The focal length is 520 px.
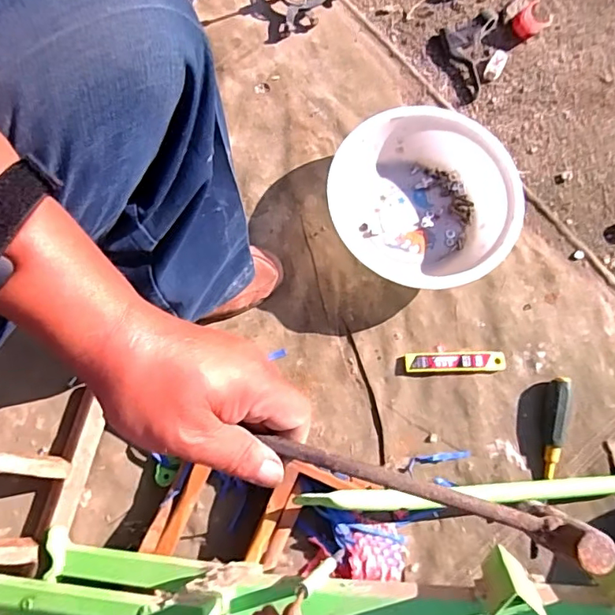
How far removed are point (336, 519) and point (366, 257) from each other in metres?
0.341

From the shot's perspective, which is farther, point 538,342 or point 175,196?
point 538,342

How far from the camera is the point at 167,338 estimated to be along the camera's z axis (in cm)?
27.5

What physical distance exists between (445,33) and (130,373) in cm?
76.2

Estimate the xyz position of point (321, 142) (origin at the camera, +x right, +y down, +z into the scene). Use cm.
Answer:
(2.0, -24.0, 76.2)

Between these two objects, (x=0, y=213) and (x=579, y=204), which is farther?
(x=579, y=204)

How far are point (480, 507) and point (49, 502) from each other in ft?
1.870

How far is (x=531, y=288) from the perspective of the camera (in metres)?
0.730

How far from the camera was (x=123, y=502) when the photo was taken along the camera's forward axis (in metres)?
0.673

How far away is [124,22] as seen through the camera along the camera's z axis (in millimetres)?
284

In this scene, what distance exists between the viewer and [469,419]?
0.694m

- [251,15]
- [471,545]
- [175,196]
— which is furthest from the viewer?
[251,15]

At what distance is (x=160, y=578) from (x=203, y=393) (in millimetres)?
401

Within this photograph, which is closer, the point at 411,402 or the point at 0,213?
the point at 0,213

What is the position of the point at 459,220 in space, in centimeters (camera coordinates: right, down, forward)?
(21.4, -12.3, 74.0)

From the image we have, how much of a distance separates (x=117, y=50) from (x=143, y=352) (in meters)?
0.164

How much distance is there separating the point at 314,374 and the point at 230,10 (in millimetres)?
575

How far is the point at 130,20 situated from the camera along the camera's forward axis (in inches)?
11.21

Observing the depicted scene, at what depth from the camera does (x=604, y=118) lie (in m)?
0.784

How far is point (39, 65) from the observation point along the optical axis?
0.903 ft

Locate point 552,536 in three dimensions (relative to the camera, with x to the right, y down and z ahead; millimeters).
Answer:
(133, 124, 285)

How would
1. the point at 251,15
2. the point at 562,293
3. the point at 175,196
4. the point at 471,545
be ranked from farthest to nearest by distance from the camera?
the point at 251,15 > the point at 562,293 > the point at 471,545 > the point at 175,196

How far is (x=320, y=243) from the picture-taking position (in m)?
0.738
